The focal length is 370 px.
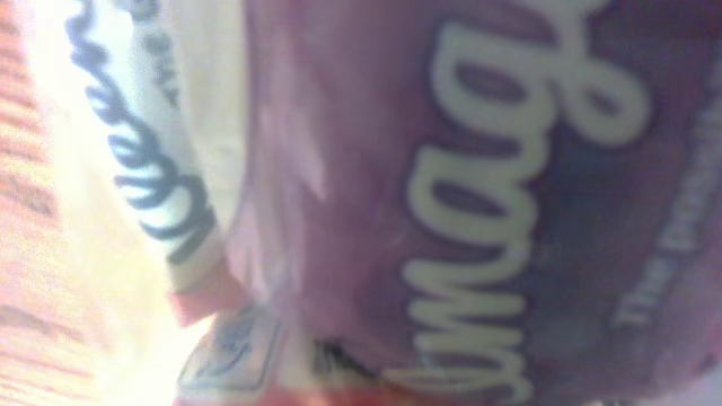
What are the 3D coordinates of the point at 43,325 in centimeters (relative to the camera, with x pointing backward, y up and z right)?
(-13.3, -4.5, -11.7)

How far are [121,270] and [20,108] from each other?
0.054 m

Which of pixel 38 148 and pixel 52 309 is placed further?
pixel 52 309

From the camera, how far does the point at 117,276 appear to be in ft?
0.396

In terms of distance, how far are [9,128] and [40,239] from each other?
36mm

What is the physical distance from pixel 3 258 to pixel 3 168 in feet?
0.112

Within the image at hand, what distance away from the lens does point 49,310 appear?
0.129 metres

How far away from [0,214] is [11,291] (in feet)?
0.101

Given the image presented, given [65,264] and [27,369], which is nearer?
[65,264]

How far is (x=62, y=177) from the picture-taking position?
10.8cm

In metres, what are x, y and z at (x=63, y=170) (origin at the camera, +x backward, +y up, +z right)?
(-0.107, 0.010, -0.089)

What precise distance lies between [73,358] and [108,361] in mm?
14

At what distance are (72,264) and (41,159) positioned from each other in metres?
0.036

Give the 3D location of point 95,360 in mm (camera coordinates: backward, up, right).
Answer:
(-137, -59, -102)

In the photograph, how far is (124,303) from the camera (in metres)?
0.125

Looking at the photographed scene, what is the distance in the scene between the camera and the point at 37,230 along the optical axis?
4.59 inches

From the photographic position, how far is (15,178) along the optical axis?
0.361 feet

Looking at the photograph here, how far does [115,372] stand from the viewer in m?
0.139

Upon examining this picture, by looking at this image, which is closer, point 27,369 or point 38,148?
point 38,148

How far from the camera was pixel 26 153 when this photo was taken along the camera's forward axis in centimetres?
10.6

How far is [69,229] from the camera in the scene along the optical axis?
115 millimetres
